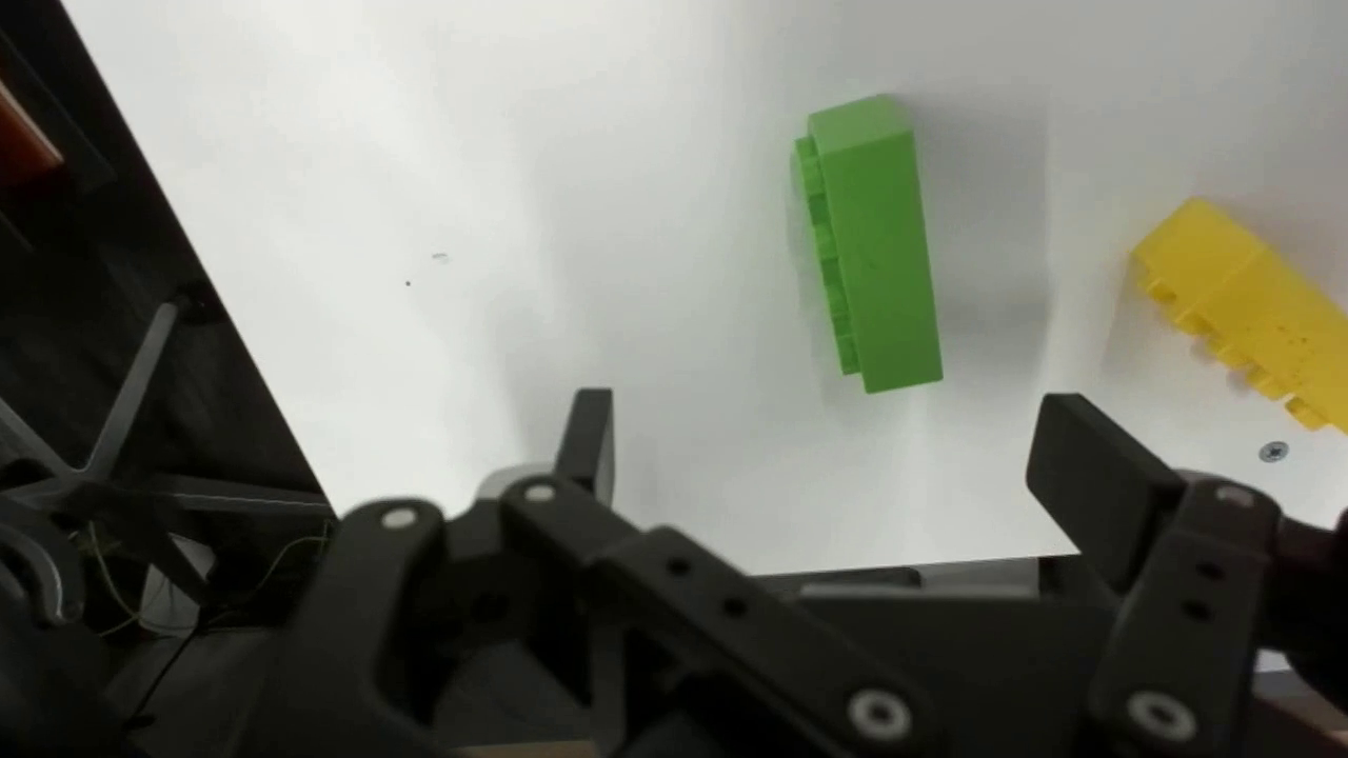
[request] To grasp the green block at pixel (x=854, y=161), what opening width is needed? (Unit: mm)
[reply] 24
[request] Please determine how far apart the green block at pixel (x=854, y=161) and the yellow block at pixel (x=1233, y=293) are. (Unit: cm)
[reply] 9.3
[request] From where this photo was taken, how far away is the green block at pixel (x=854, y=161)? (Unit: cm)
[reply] 16.0
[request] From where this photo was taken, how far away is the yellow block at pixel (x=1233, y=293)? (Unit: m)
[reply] 0.174
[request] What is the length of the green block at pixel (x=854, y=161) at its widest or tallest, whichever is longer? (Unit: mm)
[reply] 68
